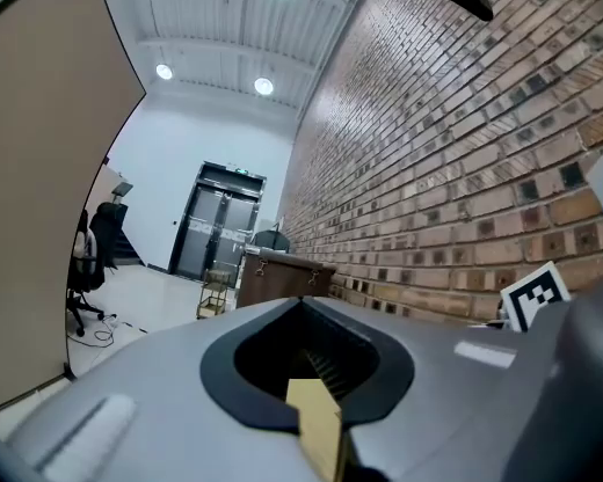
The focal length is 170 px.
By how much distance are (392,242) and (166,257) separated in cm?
469.7

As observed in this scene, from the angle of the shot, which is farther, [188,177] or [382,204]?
[188,177]

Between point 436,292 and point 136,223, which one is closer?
point 436,292

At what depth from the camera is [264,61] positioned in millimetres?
3039

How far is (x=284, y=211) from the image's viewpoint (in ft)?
10.944

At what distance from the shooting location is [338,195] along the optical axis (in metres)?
1.168

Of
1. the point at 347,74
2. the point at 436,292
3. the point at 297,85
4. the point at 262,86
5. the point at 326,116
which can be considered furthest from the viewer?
the point at 297,85

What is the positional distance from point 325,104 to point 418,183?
7.653 ft

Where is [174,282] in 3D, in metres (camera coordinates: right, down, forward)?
(-2.688, 0.953, 3.257)

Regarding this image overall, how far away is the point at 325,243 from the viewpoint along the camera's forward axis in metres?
1.225

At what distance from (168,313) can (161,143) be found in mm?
4448

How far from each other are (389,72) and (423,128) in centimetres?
60.6

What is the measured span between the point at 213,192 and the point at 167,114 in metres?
2.966

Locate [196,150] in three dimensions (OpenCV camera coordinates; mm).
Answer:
(-2827, -2374, 3843)

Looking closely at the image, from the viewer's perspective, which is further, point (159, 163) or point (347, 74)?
point (159, 163)

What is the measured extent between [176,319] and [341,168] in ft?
8.116

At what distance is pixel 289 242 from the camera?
2.255 m

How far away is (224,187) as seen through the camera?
4.168 meters

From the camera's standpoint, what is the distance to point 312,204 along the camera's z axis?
1688mm

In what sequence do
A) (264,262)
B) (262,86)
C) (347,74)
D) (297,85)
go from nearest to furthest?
(264,262) → (347,74) → (262,86) → (297,85)

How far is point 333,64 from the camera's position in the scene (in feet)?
6.884

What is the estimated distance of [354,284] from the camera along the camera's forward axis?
2.635 feet

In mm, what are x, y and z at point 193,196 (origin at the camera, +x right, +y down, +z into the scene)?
(-2766, -1079, 3913)
